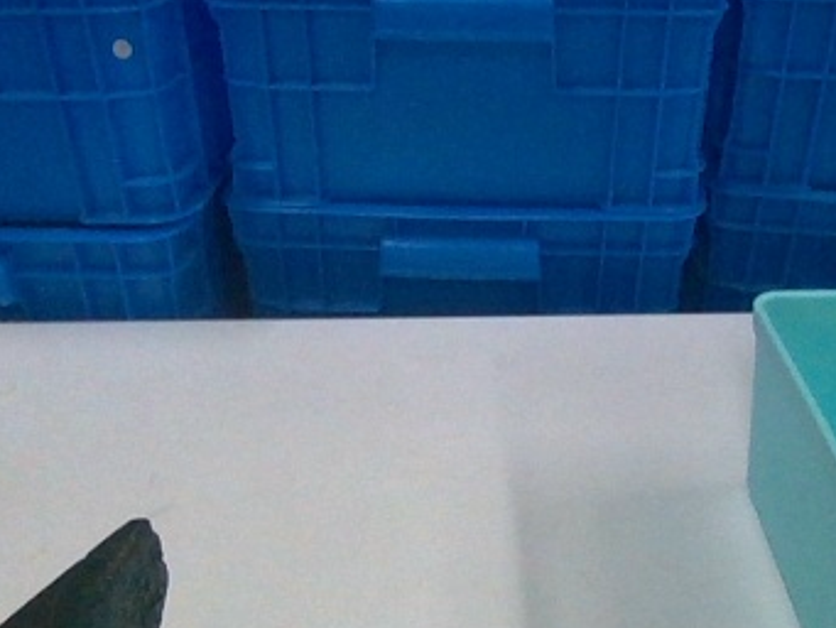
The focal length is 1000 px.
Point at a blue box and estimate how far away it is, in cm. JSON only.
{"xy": [520, 74], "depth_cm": 58.4}
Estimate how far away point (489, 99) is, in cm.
59.3
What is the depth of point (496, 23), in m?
0.551
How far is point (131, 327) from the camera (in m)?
0.604
